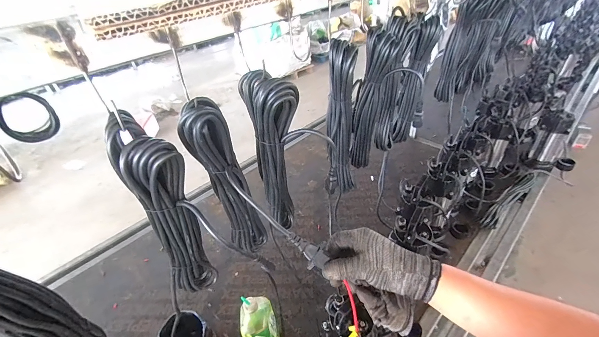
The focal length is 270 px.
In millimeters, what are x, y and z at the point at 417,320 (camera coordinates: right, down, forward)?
(295, 381, 683)

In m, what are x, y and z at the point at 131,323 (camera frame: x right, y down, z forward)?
(-0.516, 0.478, 0.841)

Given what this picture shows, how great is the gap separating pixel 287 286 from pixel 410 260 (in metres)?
0.58

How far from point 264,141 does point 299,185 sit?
80.5 centimetres

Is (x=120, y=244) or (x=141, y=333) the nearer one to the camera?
(x=141, y=333)

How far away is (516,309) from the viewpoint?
1.057ft

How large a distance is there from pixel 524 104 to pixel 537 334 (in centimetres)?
126.9

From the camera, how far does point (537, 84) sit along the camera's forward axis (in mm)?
1265

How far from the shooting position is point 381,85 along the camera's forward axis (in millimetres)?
620

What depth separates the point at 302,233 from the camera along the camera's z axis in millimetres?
1001

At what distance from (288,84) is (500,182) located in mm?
1125

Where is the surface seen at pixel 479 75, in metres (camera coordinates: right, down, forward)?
(0.790, -0.409, 1.196)

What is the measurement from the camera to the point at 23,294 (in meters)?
0.32

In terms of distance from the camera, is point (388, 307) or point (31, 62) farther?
point (388, 307)

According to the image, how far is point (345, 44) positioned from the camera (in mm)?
505

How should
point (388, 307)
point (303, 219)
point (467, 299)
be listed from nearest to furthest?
1. point (467, 299)
2. point (388, 307)
3. point (303, 219)

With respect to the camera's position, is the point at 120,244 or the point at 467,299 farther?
the point at 120,244

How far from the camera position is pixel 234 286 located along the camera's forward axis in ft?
2.90

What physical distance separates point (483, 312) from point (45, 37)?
572 mm

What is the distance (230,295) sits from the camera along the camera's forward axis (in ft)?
2.84

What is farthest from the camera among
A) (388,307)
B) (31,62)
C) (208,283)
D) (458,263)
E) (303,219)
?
(303,219)

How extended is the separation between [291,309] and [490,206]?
2.518 ft

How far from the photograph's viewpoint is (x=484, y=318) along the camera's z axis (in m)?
0.34
